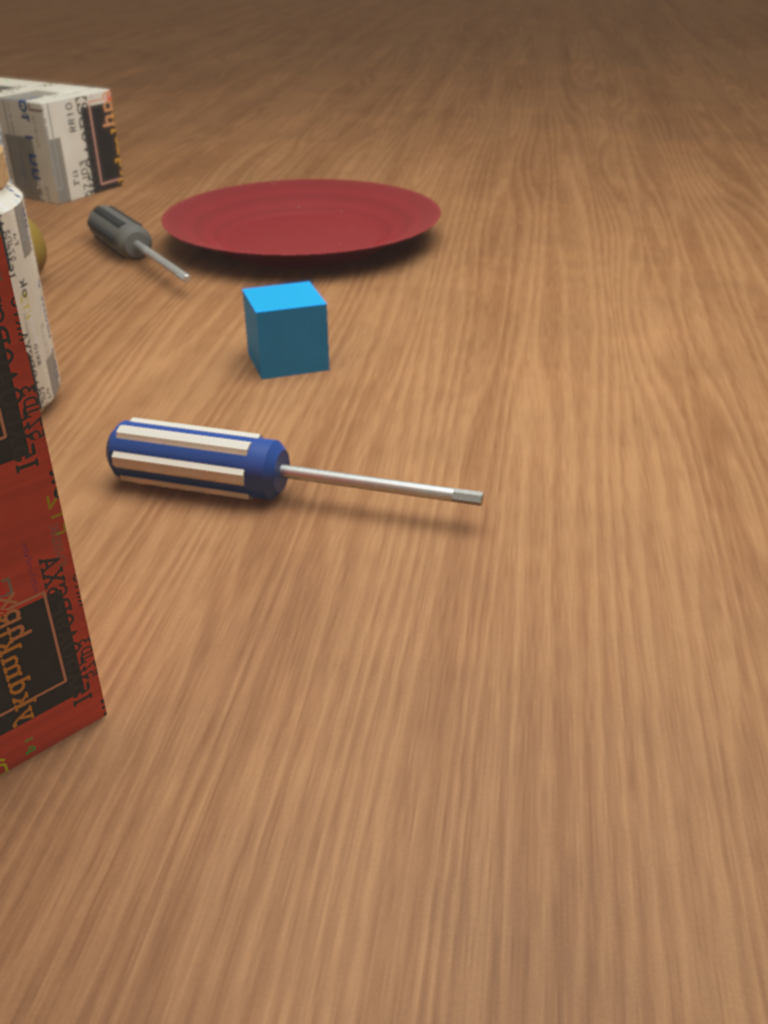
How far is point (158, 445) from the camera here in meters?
0.343

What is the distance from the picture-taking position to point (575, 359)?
0.452 m

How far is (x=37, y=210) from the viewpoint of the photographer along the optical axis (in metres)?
0.685

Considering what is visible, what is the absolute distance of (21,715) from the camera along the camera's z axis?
0.771 ft

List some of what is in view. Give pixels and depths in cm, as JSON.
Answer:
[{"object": "block", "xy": [286, 330], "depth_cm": 42.7}, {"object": "plate", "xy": [301, 220], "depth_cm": 64.2}]

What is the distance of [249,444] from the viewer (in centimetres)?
33.6

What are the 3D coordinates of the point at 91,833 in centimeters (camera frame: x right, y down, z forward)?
(-6.8, 7.4, 22.3)

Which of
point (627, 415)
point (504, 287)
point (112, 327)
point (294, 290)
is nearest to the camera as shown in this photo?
point (627, 415)

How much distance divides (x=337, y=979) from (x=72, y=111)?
65.4cm

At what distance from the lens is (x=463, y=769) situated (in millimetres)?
239

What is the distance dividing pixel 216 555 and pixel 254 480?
0.104 feet

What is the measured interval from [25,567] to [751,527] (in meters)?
0.235

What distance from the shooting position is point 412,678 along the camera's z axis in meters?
0.267

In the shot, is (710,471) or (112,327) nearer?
(710,471)

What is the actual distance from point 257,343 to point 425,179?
0.381 meters

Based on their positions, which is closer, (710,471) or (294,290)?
(710,471)

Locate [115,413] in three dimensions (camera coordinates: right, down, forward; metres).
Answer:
(-0.114, -0.042, 0.408)

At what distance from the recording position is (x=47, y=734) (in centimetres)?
24.3
